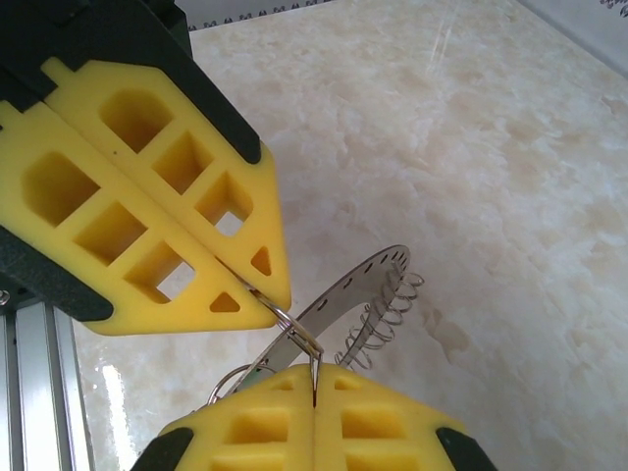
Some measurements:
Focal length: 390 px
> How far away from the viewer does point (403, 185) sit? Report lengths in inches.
Roughly 15.8 in from the viewpoint.
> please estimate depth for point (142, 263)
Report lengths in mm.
Around 76 mm.
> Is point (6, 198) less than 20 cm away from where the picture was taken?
Yes
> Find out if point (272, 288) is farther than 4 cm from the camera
Yes
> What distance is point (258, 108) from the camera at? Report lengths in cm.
Depth: 45.9 cm.
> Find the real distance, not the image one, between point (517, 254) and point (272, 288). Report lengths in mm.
I'd say 338 mm.
